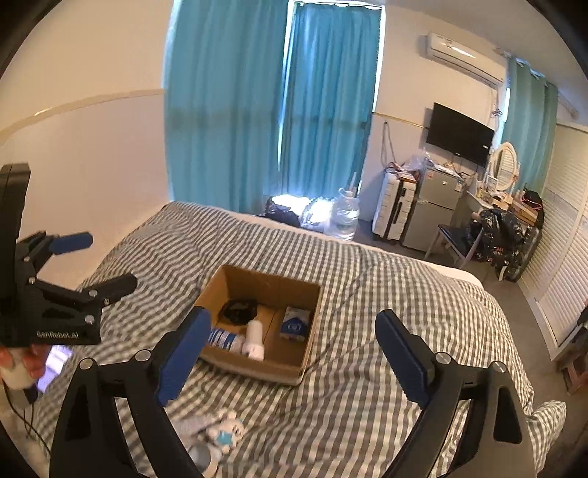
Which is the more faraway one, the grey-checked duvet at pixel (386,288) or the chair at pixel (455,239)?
Measured from the camera, the farther of the grey-checked duvet at pixel (386,288) and the chair at pixel (455,239) is the chair.

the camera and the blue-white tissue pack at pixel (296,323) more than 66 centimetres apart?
No.

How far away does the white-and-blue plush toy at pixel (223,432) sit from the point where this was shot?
The distance from the camera to the white-and-blue plush toy at pixel (223,432) is 24.5 centimetres.

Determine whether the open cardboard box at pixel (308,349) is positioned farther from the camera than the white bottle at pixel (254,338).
No.

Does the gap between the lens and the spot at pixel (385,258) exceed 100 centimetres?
No.

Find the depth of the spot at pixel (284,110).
From where the picture was taken, the spot at pixel (284,110) is about 207.4 centimetres away.

